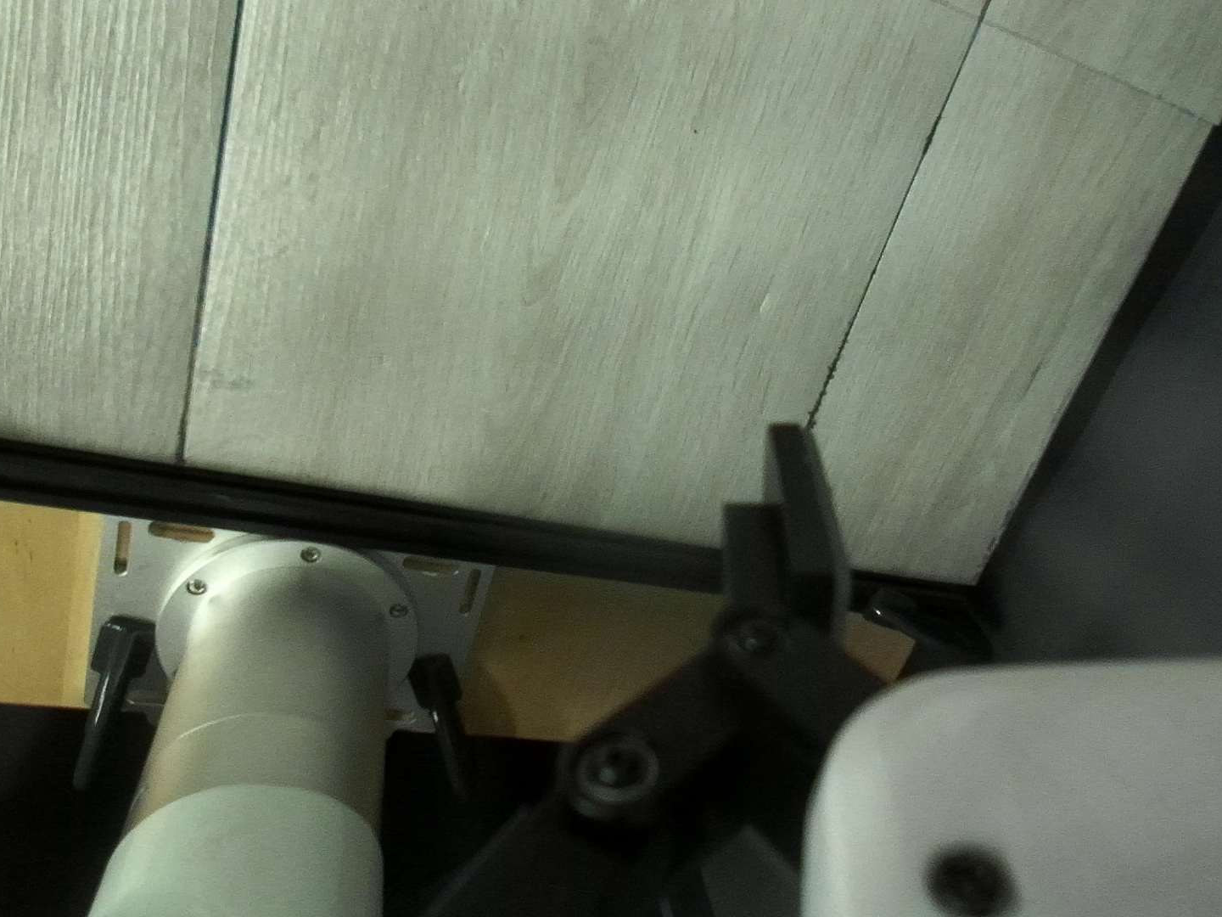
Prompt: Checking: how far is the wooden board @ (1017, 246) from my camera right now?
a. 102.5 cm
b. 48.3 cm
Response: b. 48.3 cm

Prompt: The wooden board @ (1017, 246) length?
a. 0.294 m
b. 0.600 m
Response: a. 0.294 m

